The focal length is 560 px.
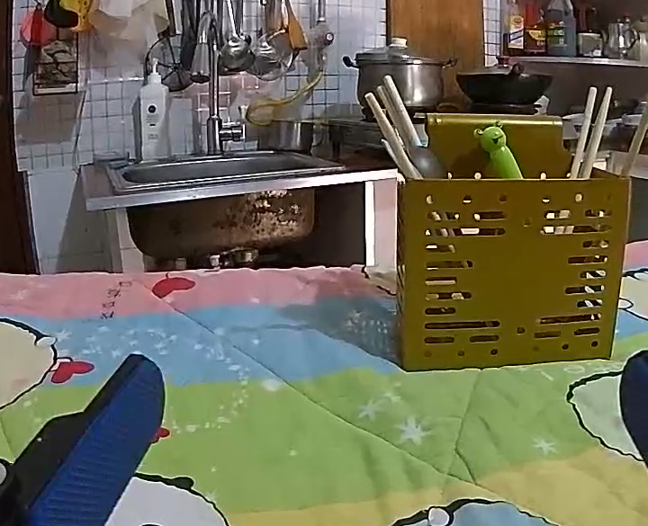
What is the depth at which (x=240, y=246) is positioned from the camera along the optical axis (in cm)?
125.8

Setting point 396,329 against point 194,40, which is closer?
point 396,329

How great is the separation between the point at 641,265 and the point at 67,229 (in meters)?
1.509

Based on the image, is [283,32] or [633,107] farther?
[633,107]

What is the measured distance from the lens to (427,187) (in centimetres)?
33.3

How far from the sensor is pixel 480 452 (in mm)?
271

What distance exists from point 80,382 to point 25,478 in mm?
295

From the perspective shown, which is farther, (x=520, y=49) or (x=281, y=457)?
(x=520, y=49)

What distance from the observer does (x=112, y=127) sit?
1.518 metres

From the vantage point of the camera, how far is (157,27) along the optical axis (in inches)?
55.96

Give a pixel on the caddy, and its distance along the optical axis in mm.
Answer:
[511, 275], 347 mm

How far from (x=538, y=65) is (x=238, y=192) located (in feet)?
5.109

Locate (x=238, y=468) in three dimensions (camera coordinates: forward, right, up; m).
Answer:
(0.271, -0.046, -0.106)

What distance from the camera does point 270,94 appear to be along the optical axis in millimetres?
1658

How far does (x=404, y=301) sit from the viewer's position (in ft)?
1.181

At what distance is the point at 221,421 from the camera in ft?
1.014

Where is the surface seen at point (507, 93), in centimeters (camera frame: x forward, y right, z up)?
(158.3, 55.7, 51.8)

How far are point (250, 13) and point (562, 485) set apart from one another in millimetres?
1596
